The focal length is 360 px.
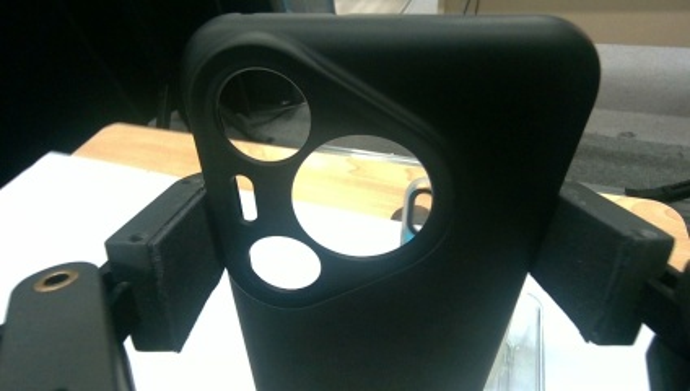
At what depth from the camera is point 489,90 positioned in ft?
0.216

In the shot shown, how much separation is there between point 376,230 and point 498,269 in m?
0.274

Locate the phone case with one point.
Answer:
(423, 214)

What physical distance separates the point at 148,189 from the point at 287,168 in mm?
440

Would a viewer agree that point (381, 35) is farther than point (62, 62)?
No

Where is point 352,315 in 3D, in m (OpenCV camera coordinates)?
(0.002, 0.031, 0.091)

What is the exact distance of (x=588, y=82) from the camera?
0.065 m

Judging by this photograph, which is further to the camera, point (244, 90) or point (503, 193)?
point (244, 90)

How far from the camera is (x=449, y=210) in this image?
0.254 ft

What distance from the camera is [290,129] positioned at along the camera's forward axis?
1.604 metres

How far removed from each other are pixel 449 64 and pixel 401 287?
5.2 centimetres

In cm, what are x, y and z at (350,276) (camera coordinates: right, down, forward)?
(0.2, 2.0, 8.7)

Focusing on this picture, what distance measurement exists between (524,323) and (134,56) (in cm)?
151.6

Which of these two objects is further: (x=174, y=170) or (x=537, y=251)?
(x=174, y=170)

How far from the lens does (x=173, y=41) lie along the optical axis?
1.320 m

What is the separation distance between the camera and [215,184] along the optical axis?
79 millimetres

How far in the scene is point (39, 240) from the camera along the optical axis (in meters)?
0.414

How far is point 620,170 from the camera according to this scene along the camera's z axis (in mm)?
1296
